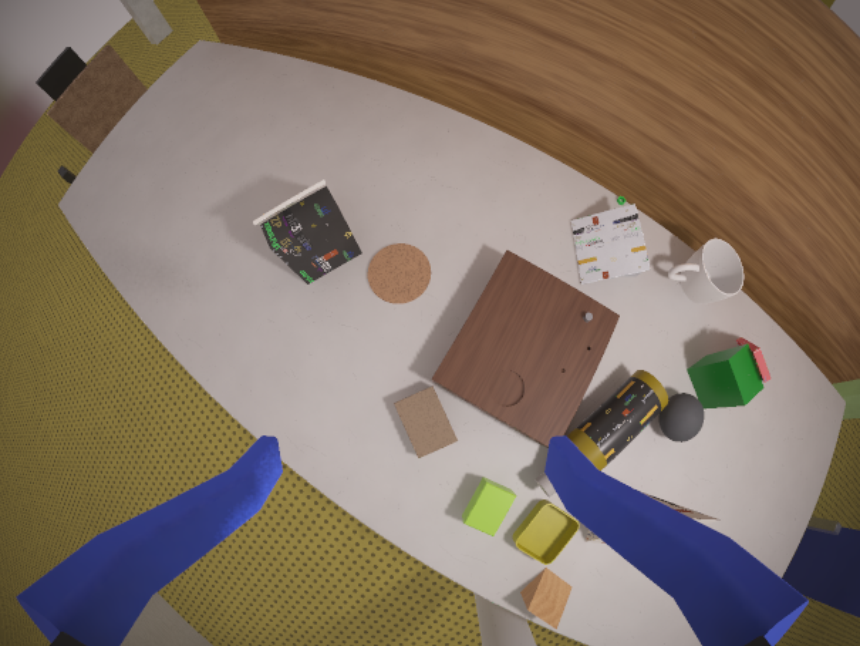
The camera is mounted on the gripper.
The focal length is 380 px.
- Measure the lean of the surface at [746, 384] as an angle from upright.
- 89°
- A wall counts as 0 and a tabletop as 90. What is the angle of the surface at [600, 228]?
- 54°
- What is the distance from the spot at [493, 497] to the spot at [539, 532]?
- 10.1 cm
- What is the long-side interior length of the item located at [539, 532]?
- 6.7 cm
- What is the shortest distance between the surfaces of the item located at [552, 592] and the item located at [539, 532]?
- 1.6 cm
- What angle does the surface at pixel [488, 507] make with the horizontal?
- 0°
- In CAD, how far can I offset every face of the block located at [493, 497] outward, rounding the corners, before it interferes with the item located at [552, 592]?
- 10.3 cm
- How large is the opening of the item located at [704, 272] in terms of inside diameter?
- 8.2 cm
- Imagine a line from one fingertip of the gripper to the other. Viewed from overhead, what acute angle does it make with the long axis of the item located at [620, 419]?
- 36°
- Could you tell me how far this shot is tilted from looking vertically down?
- 13°
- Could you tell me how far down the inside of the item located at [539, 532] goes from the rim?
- 2.4 cm
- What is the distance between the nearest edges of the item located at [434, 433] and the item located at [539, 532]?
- 13.9 cm
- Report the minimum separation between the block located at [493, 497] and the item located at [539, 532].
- 3.3 cm
